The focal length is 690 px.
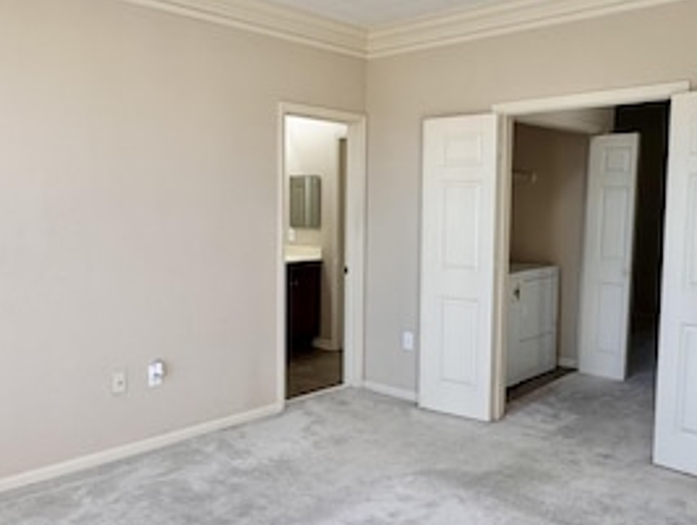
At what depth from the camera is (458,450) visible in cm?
405

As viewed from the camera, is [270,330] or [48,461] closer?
[48,461]

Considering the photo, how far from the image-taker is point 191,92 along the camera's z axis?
402cm

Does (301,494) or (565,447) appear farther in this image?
(565,447)

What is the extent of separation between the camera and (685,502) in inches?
134

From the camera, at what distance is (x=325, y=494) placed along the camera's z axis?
338 cm

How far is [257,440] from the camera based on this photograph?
13.5 ft

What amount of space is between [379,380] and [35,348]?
2.66 metres

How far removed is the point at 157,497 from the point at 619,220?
420 cm

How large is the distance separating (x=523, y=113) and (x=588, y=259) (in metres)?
1.89

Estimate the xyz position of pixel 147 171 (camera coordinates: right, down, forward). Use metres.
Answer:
(-1.14, -0.51, 3.82)

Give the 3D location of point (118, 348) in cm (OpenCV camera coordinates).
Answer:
(-129, 48, 375)

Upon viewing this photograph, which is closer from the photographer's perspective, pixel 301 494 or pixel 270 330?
pixel 301 494

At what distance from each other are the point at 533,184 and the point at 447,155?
1885mm

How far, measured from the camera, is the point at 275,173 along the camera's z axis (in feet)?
14.8

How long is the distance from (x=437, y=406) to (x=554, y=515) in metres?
1.64

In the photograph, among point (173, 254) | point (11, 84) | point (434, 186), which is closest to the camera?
point (11, 84)

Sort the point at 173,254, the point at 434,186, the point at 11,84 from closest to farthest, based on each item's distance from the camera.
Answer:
the point at 11,84 → the point at 173,254 → the point at 434,186

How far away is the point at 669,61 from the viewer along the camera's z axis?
12.5 feet

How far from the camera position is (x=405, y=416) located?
4.68m

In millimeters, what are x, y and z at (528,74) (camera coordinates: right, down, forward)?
(1100, -1163, 4366)

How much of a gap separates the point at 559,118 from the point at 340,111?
1671 millimetres

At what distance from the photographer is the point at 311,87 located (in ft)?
15.6
